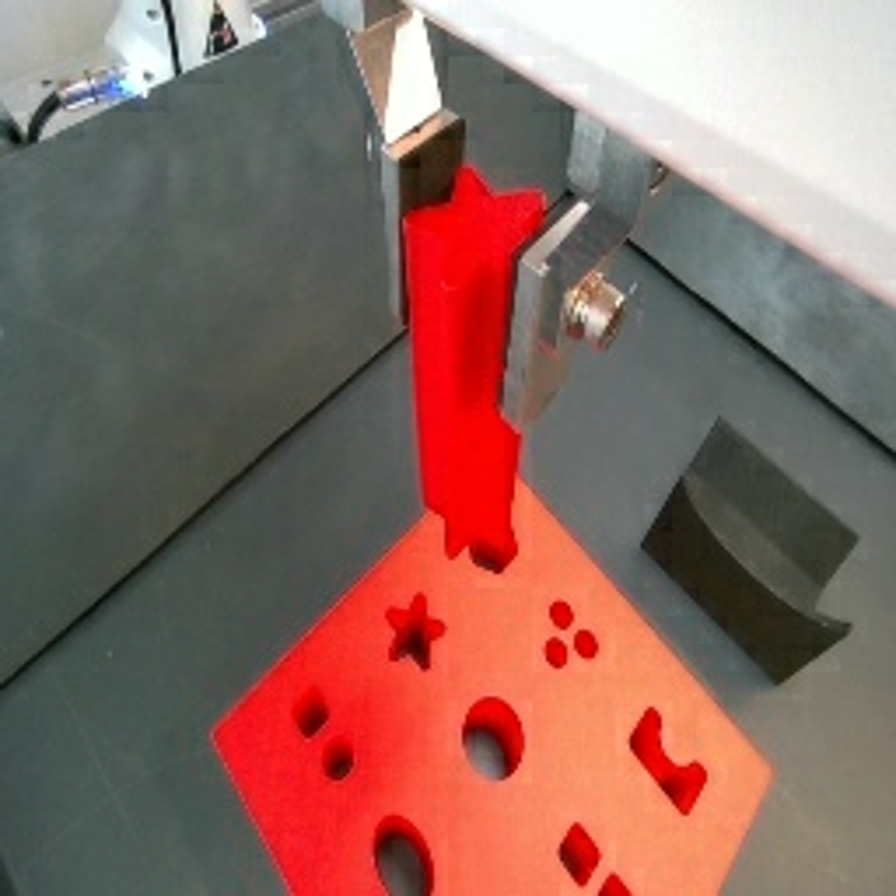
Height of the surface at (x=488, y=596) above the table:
0.049 m
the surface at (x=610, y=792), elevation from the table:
0.050 m
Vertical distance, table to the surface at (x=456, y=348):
0.272 m
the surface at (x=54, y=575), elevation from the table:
0.026 m
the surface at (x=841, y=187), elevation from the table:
0.337 m
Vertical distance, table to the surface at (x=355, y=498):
0.000 m
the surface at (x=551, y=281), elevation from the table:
0.296 m
